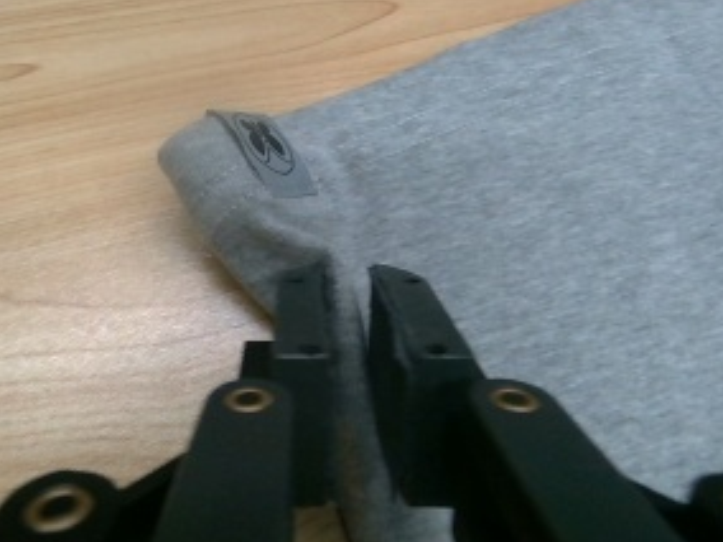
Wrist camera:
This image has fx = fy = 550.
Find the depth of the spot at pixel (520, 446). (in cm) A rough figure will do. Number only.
6
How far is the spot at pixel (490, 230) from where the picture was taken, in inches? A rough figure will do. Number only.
5
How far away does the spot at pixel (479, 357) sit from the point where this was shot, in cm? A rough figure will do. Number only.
10
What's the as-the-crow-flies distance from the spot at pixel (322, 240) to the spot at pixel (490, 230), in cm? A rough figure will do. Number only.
4
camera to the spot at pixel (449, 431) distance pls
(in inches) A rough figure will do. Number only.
3
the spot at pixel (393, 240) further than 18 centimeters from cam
No.
